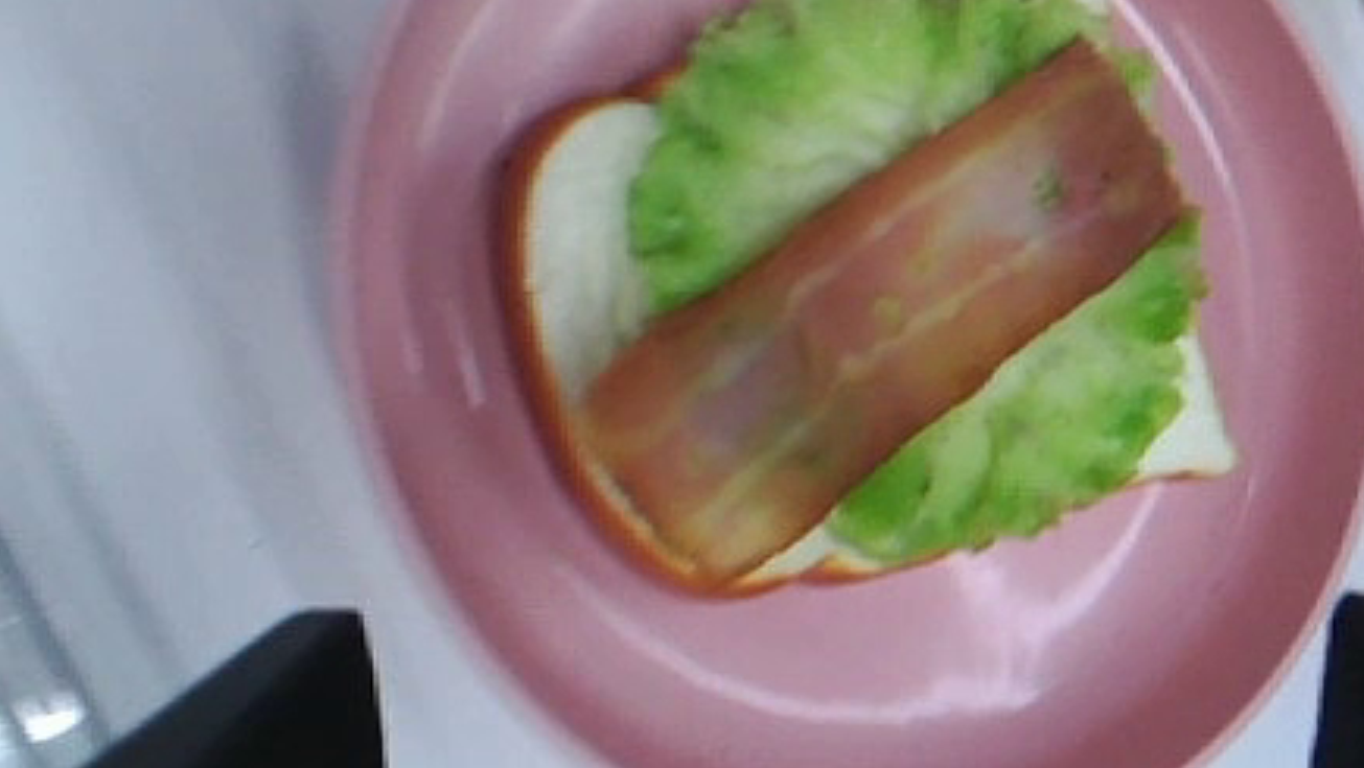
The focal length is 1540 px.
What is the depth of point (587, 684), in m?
0.272
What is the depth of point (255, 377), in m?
0.267
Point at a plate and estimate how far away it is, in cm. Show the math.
Position in the image: (964, 703)
Edge pixels: (427, 554), (1297, 46)
Size in the image = sqrt((1297 - 427)**2 + (554 - 46)**2) = 1007 px
Physical size ~ 19.6 cm
Depth = focal length * physical size / size in the image = 1540 * 19.6 / 1007 = 30.0 cm
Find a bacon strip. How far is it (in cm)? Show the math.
Position in the image: (776, 387)
Edge pixels: (633, 505), (1133, 106)
Size in the image = sqrt((1133 - 633)**2 + (505 - 106)**2) = 640 px
Physical size ~ 12.2 cm
Depth = focal length * physical size / size in the image = 1540 * 12.2 / 640 = 29.4 cm
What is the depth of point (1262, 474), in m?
0.330
